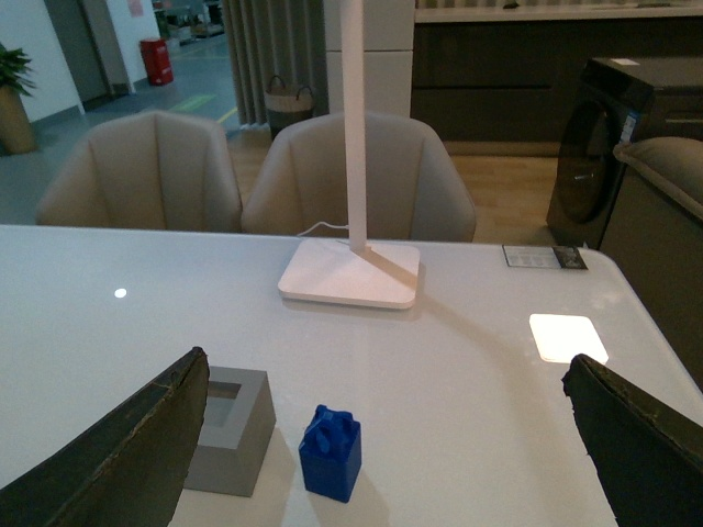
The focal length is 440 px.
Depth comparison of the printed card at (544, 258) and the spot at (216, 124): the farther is the spot at (216, 124).
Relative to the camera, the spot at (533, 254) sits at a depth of 77.5 cm.
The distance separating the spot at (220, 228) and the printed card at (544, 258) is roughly 66.2 cm.
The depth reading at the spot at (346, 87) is 59.5 cm.
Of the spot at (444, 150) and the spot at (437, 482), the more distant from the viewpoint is the spot at (444, 150).
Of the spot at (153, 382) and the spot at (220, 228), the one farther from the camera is the spot at (220, 228).
